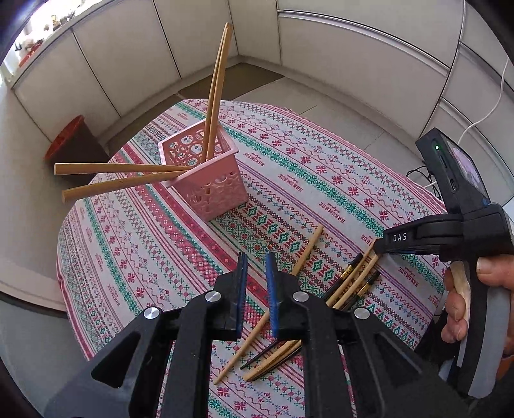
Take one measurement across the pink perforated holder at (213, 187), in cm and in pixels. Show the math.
Actual span ≈ 6.8 cm
Edge pixels: (173, 187), (234, 155)
Span in pixels = √((234 − 173)² + (187 − 155)²) = 69 px
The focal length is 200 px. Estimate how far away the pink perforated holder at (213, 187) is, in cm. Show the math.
Depth = focal length × actual span ÷ span in pixels = 200 × 6.8 ÷ 69 = 19.7 cm
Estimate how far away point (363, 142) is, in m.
0.647
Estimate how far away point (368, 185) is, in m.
0.265
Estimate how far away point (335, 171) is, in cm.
28.2
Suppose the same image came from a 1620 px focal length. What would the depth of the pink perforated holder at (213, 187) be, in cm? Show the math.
Depth = focal length × actual span ÷ span in pixels = 1620 × 6.8 ÷ 69 = 159.7 cm
